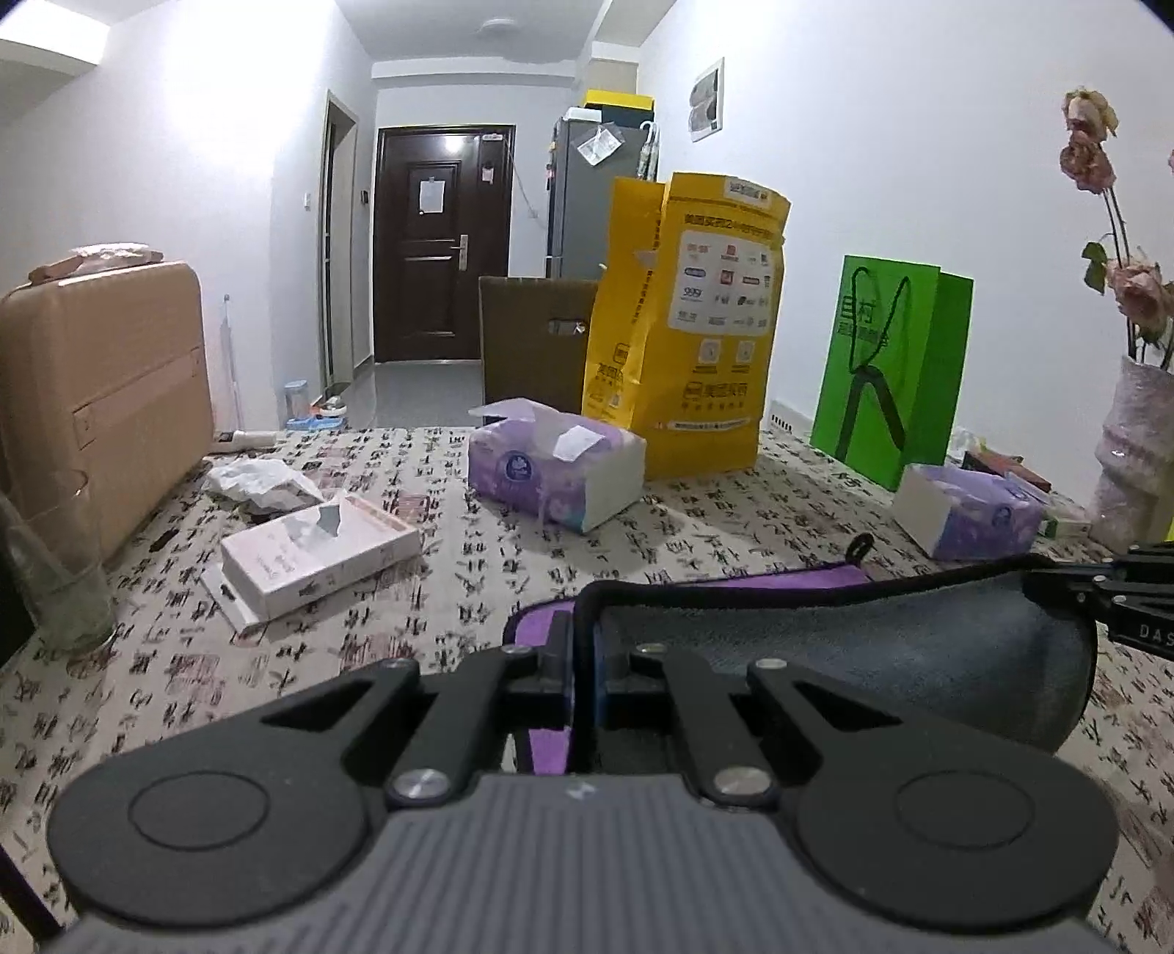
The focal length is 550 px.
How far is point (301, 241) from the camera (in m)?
2.62
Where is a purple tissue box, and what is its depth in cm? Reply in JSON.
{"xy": [558, 466], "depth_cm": 43.7}
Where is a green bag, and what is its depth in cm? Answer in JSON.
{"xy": [892, 367], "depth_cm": 56.8}
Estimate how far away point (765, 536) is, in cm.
46.5
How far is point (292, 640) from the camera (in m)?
0.30
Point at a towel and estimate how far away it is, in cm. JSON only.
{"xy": [844, 646], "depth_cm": 18.8}
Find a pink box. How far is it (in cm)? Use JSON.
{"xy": [316, 554], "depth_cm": 34.8}
